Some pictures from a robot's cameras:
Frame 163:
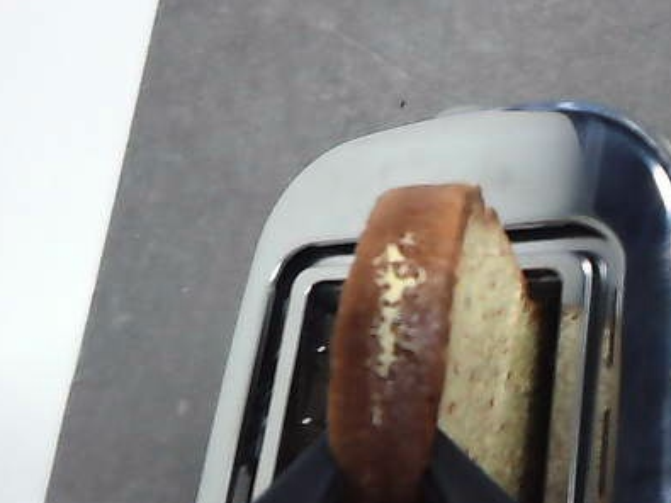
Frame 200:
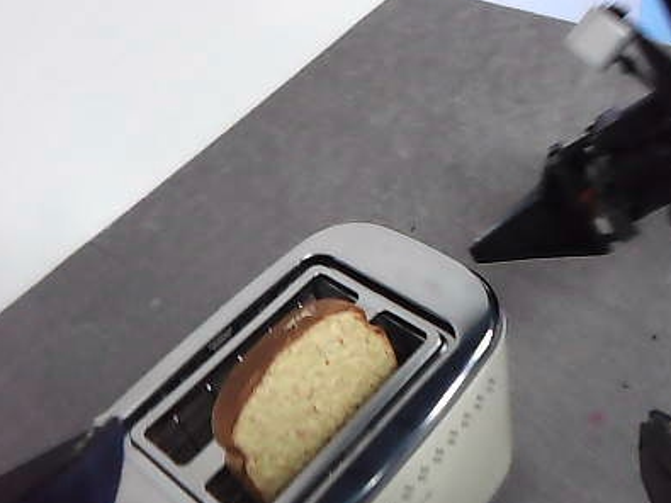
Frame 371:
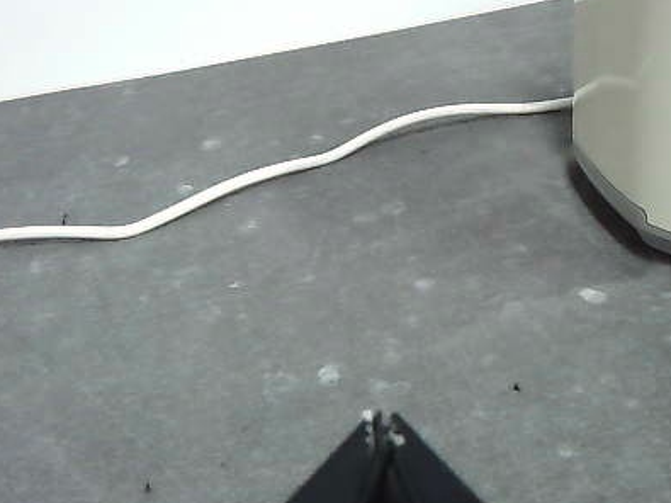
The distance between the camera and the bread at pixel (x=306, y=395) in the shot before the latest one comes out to 394mm.
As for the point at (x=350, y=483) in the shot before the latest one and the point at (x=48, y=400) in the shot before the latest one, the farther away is the point at (x=48, y=400) in the shot before the latest one.
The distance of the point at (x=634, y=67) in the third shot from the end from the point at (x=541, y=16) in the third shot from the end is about 77mm.
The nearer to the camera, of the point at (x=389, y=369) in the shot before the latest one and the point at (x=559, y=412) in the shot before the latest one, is the point at (x=389, y=369) in the shot before the latest one.
